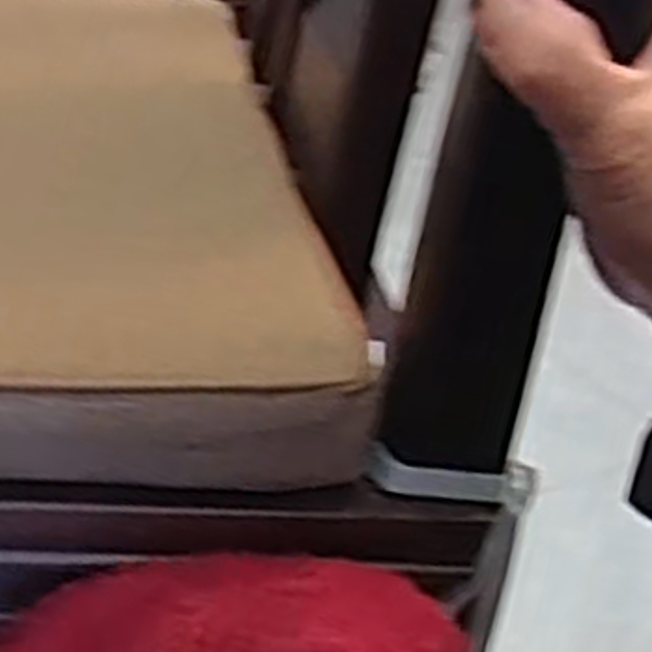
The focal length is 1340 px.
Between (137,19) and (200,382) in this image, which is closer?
(200,382)

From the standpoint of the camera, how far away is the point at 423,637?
0.365 metres

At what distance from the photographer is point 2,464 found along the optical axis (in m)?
0.378

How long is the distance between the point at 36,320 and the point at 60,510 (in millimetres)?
58

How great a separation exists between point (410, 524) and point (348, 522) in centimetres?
2.1

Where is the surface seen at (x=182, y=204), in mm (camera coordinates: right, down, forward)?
(-54, -45, 508)

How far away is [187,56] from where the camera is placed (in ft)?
2.213

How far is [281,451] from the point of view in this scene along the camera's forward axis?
398 mm

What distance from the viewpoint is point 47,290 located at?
1.391ft

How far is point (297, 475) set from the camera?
0.404 m

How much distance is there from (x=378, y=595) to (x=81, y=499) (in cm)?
9.2

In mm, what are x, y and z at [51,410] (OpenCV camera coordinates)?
(-77, 24, 374)

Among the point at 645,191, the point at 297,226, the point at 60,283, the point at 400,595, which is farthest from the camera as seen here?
the point at 297,226

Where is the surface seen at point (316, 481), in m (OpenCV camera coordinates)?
(-0.003, 0.048, 0.408)

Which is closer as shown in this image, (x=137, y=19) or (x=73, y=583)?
(x=73, y=583)

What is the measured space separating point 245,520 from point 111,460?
4.7 cm

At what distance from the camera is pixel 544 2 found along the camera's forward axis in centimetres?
34.7

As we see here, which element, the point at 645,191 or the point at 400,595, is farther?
the point at 400,595

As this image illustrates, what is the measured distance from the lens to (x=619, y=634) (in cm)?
102.2

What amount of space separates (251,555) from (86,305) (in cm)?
9.3

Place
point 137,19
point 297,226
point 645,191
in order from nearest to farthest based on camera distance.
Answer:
1. point 645,191
2. point 297,226
3. point 137,19

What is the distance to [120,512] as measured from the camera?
0.394 meters

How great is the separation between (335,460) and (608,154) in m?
0.123
